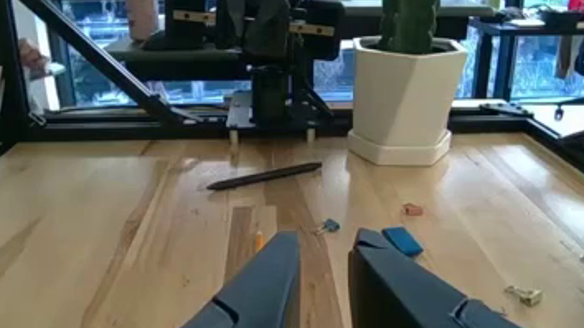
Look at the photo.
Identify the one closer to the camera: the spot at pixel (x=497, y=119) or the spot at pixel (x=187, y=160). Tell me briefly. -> The spot at pixel (x=187, y=160), by the look of it.
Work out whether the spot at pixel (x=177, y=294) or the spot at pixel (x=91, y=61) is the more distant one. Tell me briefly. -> I think the spot at pixel (x=91, y=61).
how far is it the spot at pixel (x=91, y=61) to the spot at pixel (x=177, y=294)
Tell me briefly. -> approx 44.3 centimetres
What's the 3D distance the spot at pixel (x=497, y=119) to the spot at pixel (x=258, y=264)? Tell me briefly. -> That's roughly 79.1 centimetres.
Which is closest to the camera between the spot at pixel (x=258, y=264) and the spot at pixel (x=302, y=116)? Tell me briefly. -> I'd say the spot at pixel (x=258, y=264).
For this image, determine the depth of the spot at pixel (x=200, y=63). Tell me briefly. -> I'd estimate 108.0 centimetres.
